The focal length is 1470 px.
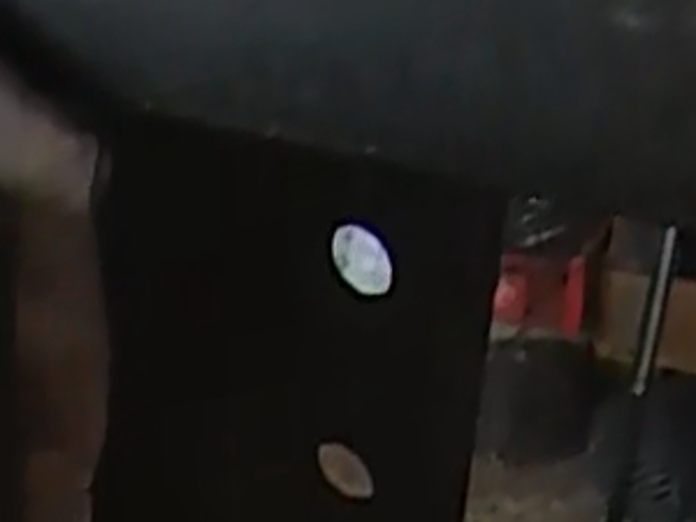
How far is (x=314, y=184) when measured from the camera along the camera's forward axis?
31.7cm

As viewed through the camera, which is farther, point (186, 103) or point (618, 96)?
point (186, 103)

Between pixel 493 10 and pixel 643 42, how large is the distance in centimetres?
2.8

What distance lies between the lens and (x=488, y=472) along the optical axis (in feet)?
8.112

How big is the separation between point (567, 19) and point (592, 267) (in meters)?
2.374

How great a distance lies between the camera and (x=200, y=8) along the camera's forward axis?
11.92 inches

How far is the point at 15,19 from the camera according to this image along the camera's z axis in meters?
0.314

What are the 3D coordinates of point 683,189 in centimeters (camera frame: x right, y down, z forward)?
(6.1, -1.3, 27.4)

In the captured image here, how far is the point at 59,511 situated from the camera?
0.296 metres

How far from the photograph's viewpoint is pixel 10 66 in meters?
0.312

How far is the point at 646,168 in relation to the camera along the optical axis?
27.5 centimetres

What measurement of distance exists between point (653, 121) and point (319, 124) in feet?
0.216

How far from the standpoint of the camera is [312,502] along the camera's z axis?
1.999 ft

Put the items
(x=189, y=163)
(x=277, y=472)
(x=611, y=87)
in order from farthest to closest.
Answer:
1. (x=277, y=472)
2. (x=189, y=163)
3. (x=611, y=87)

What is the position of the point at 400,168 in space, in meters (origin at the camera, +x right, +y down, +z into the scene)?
(0.010, -0.019, 0.297)

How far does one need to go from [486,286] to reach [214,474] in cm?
13.8

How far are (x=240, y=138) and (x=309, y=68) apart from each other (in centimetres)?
2.0

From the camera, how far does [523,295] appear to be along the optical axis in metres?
2.645

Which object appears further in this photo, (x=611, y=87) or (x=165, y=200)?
(x=165, y=200)

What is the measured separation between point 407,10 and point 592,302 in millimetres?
2391

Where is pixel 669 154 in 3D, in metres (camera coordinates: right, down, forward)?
(0.058, -0.019, 0.272)

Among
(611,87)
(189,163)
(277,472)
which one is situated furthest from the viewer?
(277,472)

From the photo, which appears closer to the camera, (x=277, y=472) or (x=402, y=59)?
(x=402, y=59)
